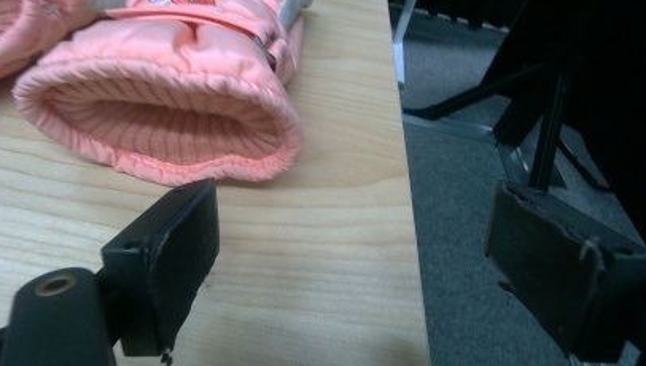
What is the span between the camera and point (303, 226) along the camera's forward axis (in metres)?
0.14

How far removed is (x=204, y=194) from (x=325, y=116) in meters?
0.12

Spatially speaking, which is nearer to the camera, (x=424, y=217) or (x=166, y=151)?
(x=166, y=151)

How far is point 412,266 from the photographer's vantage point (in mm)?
138

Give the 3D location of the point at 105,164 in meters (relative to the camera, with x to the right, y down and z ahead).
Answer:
(-0.092, -0.008, 0.145)

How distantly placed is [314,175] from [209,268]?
81 mm

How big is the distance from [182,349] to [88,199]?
0.235 feet

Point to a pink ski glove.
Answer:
(164,94)

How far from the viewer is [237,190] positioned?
14.8cm

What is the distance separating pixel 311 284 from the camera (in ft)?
0.41

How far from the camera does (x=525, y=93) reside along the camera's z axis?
1.16 metres

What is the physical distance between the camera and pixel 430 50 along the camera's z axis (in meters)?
1.71

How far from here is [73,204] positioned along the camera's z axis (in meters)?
0.13

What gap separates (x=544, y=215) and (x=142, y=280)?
82 millimetres

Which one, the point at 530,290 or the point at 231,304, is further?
the point at 231,304

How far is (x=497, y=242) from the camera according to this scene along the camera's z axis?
0.09 m

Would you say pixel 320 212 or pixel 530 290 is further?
pixel 320 212

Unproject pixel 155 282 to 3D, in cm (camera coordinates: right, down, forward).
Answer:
(-3.1, 1.8, 6.2)
